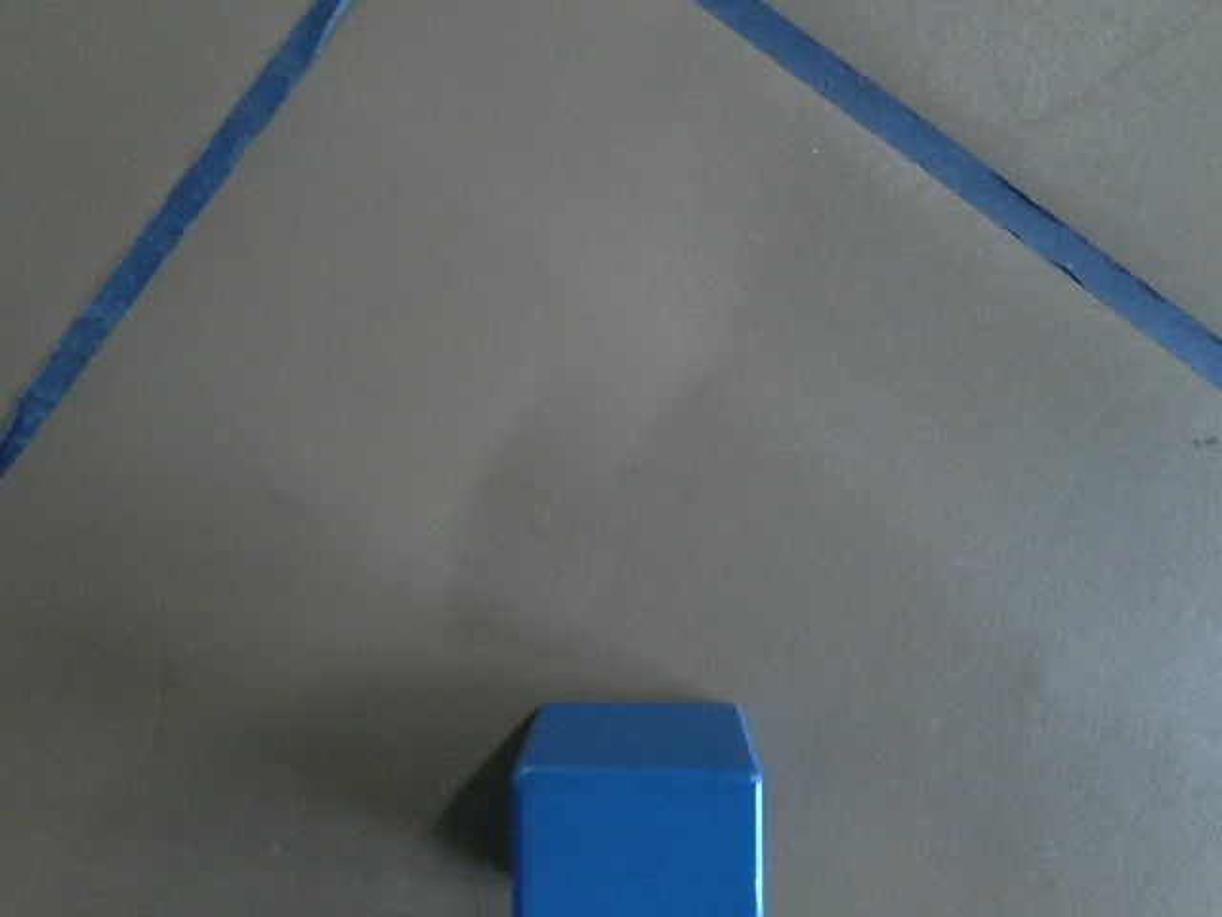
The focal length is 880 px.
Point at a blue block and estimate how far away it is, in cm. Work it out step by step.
Position in the image: (638, 797)
Opposite edges: (514, 810), (760, 810)
Size in pixels = 760 - 514 = 246 px
Physical size ≈ 5.0 cm
Distance from the camera = focal length * physical size / size in pixels = 880 * 5.0 / 246 = 17.9 cm
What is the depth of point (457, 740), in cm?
22.8
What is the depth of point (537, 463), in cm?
22.7
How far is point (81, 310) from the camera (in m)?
0.233
